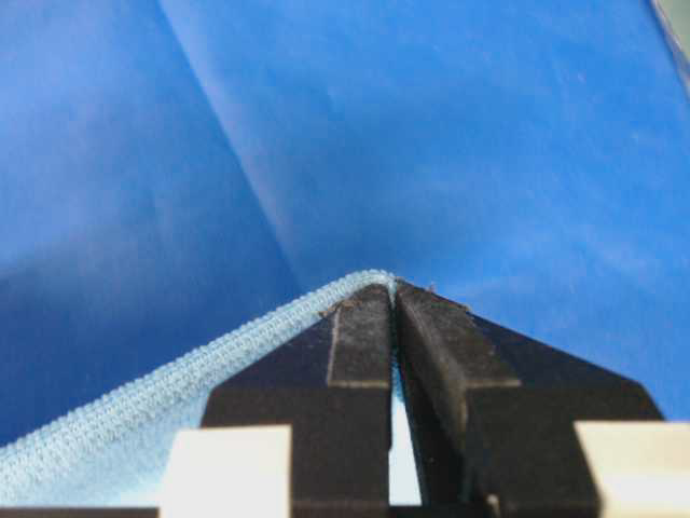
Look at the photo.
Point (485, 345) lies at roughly 104 mm from the camera.
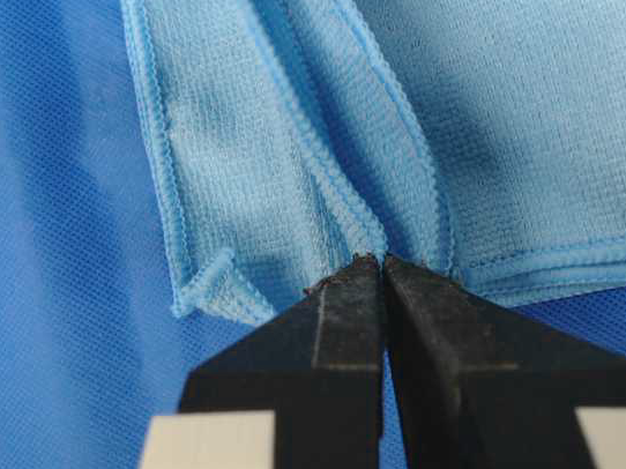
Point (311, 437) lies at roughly 77 mm from the camera.
